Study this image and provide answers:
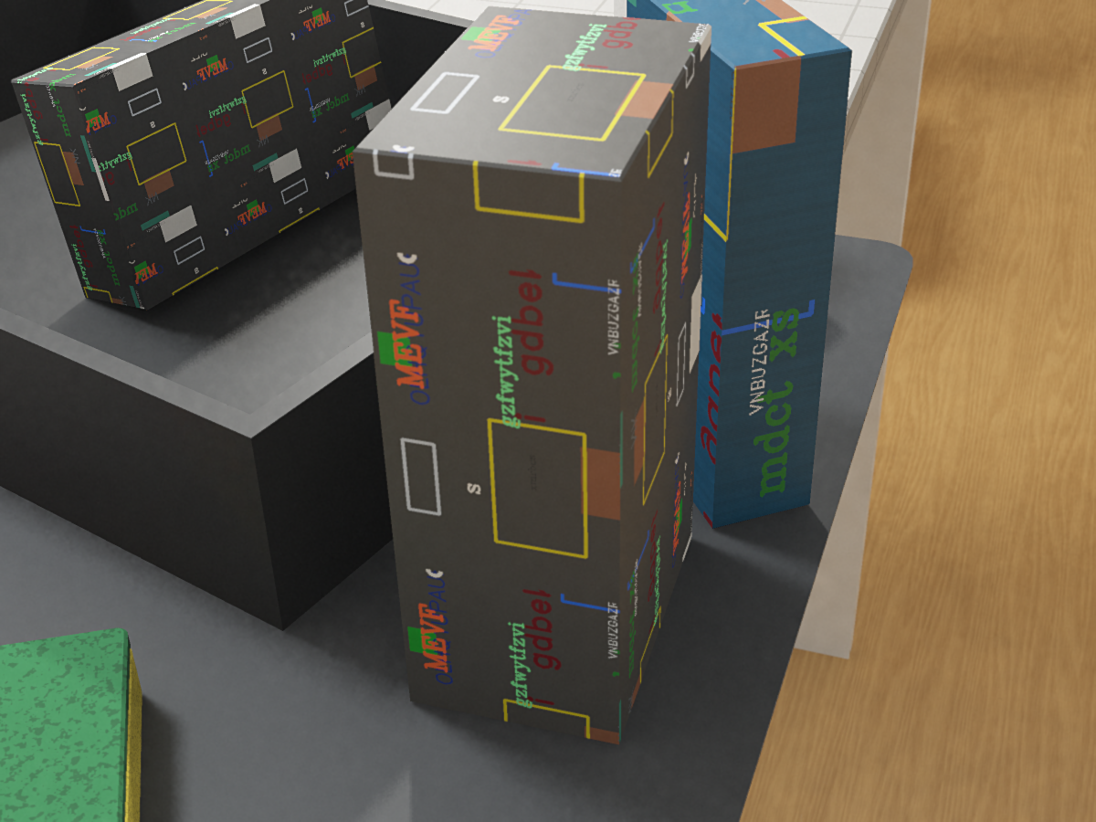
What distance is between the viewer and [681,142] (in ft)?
1.296

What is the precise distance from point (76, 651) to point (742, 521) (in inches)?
8.66

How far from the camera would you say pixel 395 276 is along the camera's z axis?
0.368 meters

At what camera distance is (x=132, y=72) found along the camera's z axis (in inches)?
23.66

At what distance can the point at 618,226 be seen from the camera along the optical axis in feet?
1.122

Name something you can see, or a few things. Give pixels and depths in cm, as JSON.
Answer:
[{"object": "box", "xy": [540, 355], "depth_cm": 36.8}]

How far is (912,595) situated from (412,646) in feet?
3.627

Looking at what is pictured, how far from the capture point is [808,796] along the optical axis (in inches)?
49.90

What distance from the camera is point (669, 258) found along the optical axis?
0.403 meters

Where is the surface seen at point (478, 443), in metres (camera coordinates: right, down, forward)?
(-0.018, 0.008, 0.389)

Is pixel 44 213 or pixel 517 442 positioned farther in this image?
pixel 44 213

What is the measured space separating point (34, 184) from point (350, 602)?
0.355 m

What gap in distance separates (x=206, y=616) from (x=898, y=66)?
0.757 m

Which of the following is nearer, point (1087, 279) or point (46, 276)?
point (46, 276)

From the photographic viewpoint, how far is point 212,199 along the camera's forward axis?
2.115 feet

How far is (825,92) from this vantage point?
43.7 cm

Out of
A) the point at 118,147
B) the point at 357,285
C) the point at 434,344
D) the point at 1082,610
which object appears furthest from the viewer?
the point at 1082,610

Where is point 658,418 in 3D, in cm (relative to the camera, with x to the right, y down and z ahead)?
(3.0, 0.2, 42.0)
